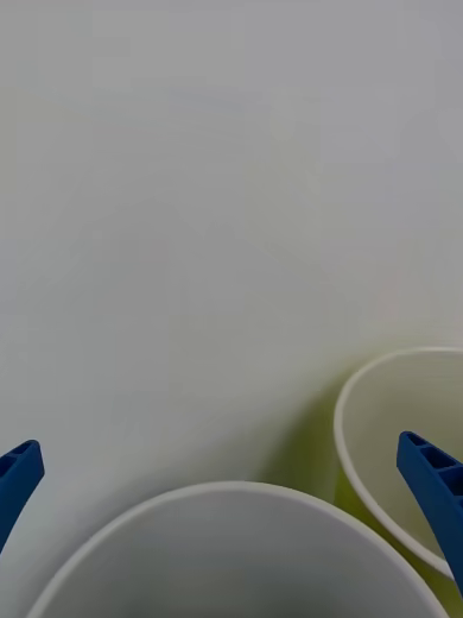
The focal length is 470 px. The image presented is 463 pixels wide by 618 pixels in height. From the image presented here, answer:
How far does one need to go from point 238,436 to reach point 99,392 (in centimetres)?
11.8

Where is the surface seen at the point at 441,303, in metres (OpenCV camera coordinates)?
(0.187, -0.005, 0.418)

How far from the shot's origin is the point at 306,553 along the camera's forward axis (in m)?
0.274

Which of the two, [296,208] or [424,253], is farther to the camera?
[424,253]

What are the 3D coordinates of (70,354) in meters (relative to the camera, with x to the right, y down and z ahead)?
(-0.078, 0.022, 0.224)

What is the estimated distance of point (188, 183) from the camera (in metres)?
0.238

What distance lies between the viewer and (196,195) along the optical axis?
0.242 meters

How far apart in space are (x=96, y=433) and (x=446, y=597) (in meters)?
0.219

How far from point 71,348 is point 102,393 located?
3.3 cm

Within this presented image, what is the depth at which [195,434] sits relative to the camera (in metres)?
0.293

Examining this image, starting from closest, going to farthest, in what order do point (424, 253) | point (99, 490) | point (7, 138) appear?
point (7, 138) < point (99, 490) < point (424, 253)

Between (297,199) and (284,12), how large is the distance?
96mm

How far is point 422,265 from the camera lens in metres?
0.382

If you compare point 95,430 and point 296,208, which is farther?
point 296,208

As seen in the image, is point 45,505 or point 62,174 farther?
point 45,505

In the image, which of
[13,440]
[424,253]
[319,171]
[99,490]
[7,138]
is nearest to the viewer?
[7,138]

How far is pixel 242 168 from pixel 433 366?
9.67 inches

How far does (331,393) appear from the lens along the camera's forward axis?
0.376 meters

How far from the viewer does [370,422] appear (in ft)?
1.237

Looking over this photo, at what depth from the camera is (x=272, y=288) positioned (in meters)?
0.294

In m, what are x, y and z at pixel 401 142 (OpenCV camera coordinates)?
(0.115, -0.113, 0.317)

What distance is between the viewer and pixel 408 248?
0.363m

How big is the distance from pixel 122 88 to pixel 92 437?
173 millimetres
